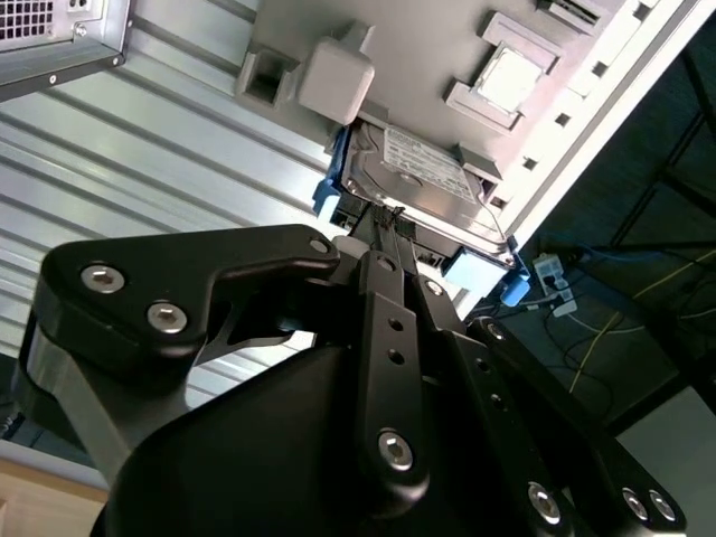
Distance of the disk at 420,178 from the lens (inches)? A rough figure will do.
It's about 10 in away.
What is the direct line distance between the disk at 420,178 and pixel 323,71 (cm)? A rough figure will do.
Somewhere around 9 cm.
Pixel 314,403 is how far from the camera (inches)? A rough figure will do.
I'd estimate 3 in.
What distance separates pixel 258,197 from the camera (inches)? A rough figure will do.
Looks like 15 in.
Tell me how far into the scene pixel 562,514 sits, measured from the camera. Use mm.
About 66 mm from the camera.
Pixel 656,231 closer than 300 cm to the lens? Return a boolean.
true
